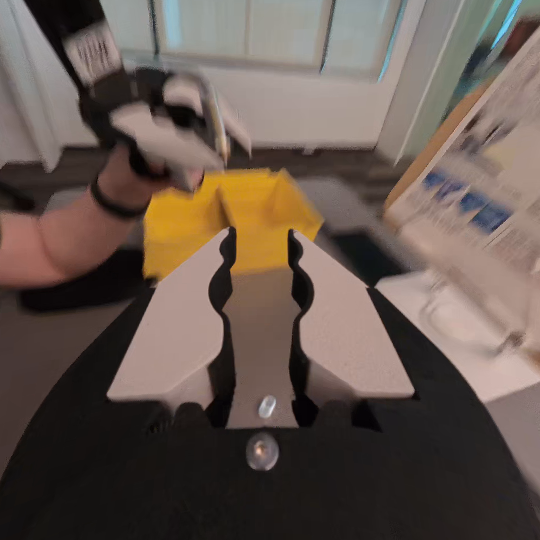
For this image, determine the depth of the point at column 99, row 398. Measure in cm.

6.4 cm

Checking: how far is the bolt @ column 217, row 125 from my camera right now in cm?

15.8 cm

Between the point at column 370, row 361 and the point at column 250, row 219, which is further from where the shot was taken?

the point at column 250, row 219

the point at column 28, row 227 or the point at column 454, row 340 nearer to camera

the point at column 28, row 227

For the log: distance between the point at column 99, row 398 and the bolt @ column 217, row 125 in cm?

14.7 cm

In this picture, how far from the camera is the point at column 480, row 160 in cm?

35.1 cm

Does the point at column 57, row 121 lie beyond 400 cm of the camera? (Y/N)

N

